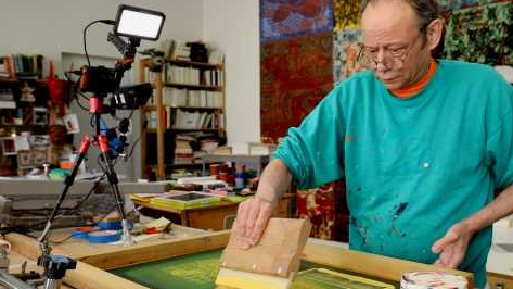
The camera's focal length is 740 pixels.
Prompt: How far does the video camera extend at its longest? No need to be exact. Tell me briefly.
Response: Somewhere around 0.3 metres.

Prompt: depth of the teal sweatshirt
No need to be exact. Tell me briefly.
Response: Close to 1.5 metres.

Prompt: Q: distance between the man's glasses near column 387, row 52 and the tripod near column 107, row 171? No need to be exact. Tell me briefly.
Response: They're about 0.7 metres apart.

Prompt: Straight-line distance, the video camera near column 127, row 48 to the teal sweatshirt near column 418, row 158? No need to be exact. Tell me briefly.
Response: 0.8 metres

